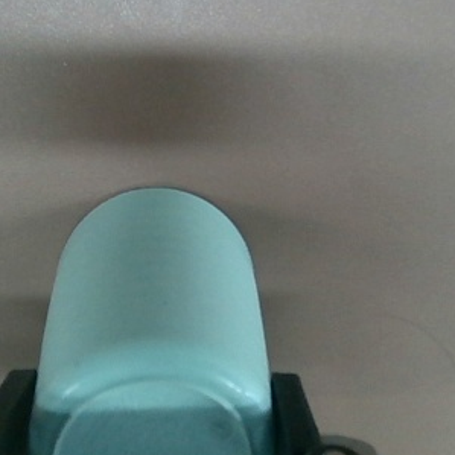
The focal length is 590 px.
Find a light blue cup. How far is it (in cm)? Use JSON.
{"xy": [151, 420], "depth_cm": 12.7}
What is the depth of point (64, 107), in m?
0.190
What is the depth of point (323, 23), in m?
0.189
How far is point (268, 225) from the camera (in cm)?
20.6
